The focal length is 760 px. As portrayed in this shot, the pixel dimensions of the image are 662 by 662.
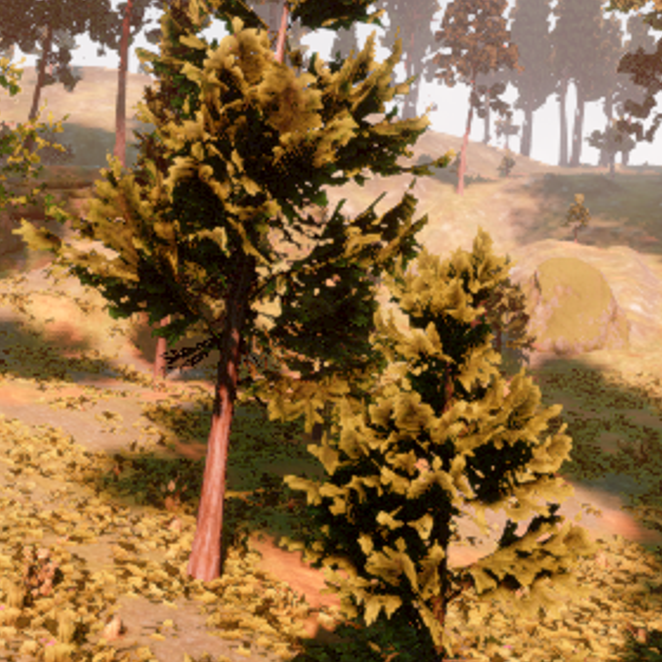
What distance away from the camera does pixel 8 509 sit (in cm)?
1645

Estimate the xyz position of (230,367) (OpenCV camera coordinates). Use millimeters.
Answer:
(-2013, 599, 15085)

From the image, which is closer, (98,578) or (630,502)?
(98,578)

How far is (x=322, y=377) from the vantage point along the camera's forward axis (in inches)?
583

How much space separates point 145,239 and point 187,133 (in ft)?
6.37

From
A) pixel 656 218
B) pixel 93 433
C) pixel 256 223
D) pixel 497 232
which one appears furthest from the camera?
pixel 497 232

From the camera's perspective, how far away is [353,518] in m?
7.96

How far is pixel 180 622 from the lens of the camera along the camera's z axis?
43.5 ft

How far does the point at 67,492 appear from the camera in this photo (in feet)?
58.1

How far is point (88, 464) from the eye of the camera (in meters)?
19.4

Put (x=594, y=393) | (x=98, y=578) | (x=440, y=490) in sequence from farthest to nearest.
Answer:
1. (x=594, y=393)
2. (x=98, y=578)
3. (x=440, y=490)

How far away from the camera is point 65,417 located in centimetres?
2128

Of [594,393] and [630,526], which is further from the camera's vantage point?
[594,393]

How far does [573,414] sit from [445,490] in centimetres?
2779

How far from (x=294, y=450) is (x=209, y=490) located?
8.56m

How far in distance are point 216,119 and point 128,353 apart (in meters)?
23.3

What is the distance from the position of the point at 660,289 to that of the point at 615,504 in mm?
27212

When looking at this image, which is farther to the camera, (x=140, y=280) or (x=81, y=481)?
(x=81, y=481)

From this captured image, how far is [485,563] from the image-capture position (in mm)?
8497

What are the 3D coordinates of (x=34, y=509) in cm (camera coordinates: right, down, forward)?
(-638, 366, 1666)

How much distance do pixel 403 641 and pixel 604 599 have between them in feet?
23.1

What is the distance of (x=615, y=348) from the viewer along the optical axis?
40122 mm

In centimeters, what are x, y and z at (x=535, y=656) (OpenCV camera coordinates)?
(354, 553, 1454)
